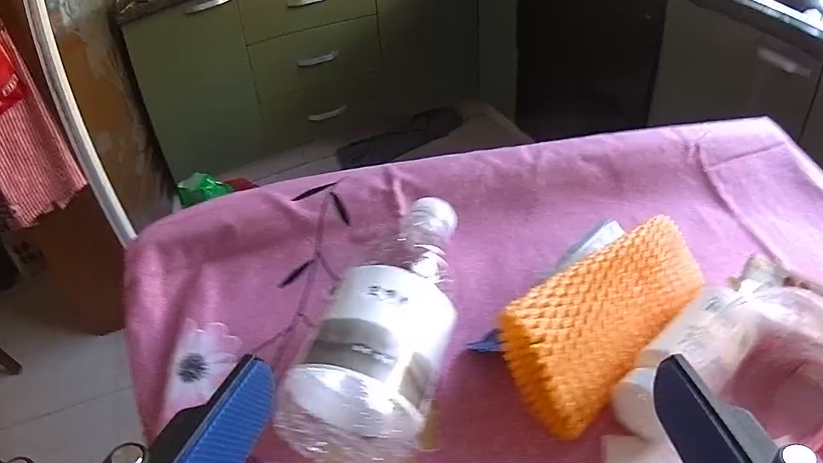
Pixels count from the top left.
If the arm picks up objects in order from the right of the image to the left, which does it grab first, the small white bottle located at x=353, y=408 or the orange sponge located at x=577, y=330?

The orange sponge

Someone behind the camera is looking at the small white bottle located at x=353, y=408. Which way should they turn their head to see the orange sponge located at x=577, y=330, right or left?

Right

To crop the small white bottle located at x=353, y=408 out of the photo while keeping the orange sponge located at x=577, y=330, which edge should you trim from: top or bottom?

Bottom

